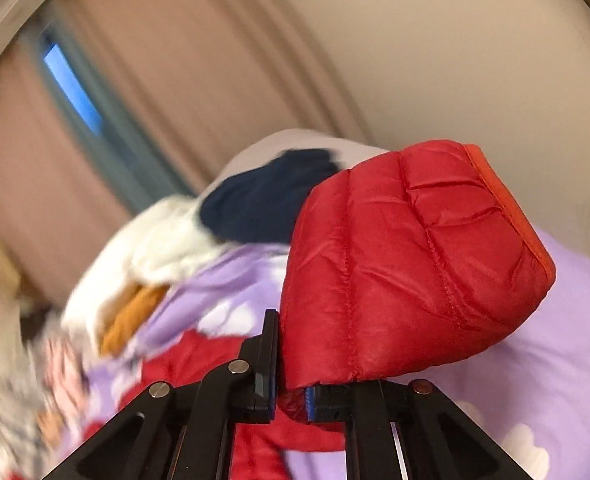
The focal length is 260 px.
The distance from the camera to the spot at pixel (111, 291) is 21.8 inches.
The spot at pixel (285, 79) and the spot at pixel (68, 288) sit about 72.5 inches from each other.
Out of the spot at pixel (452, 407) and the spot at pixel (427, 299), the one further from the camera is the spot at pixel (427, 299).
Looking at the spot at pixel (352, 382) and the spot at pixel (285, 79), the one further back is the spot at pixel (285, 79).
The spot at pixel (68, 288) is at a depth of 47.7 inches.
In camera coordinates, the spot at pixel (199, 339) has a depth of 17.5 inches.
